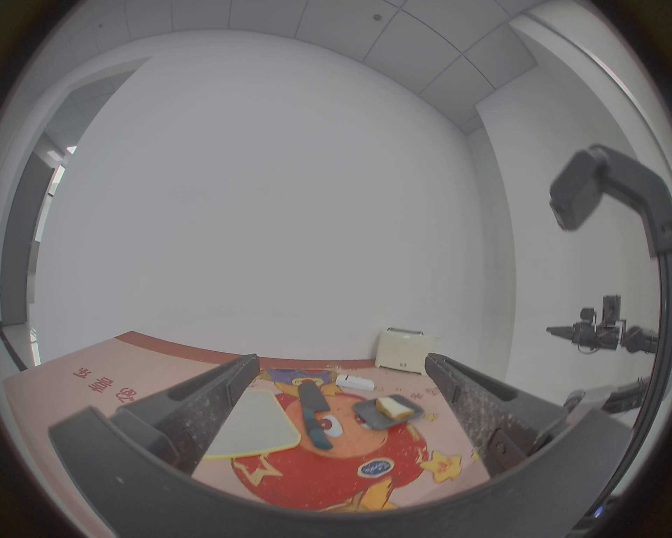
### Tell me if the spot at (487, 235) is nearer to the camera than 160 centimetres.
yes

